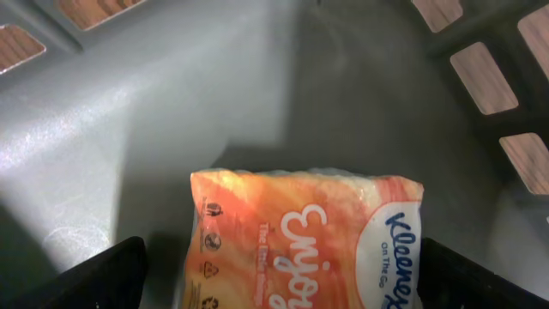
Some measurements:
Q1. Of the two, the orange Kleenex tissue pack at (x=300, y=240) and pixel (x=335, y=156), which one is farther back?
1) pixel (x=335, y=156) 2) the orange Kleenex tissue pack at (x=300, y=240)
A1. 1) pixel (x=335, y=156)

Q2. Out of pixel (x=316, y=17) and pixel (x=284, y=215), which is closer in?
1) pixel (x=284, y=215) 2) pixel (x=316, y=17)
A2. 1) pixel (x=284, y=215)

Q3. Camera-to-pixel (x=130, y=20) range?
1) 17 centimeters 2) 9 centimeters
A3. 2) 9 centimeters

